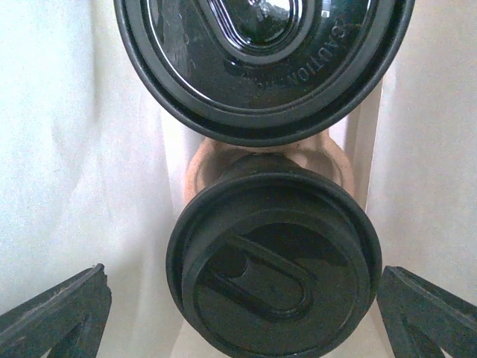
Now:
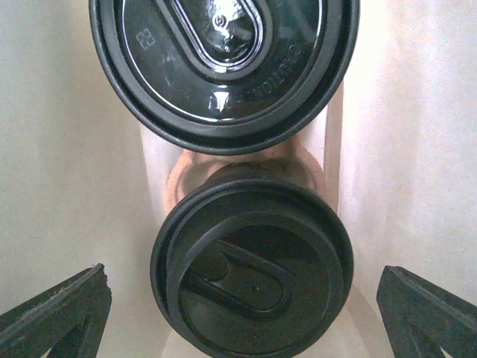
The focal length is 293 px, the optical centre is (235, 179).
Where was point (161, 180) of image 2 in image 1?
[181, 167]
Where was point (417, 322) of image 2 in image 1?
on the gripper
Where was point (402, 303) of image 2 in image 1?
on the gripper
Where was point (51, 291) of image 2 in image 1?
on the gripper
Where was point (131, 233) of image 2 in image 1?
[147, 223]
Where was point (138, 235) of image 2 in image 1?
[154, 225]
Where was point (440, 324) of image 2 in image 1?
on the gripper
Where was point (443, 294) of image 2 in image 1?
on the gripper
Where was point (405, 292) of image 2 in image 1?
on the gripper
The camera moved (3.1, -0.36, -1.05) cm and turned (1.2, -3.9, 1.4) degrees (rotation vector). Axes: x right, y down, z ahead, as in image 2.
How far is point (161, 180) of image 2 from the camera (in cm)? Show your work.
Same point in image 1: (181, 167)
Lens distortion: small
Corrected for the turn = (181, 167) rotated by (-1.2, 3.9, -1.4) degrees = (201, 174)
Parallax in x = 201 − 161 = 40 px
Pixels from centre = 201 − 235 = -34 px
Depth = (focal length × move right − pixels from centre × move ahead) / parallax = (293 × 3.1 − (-34) × (-1.05)) / 40 = (908.3 − 35.7) / 40 = 872.6 / 40 = 21.8 cm
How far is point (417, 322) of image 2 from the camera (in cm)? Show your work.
Same point in image 1: it moves with the camera, so can't triangulate
Depth by eye ≈ 7.5 cm
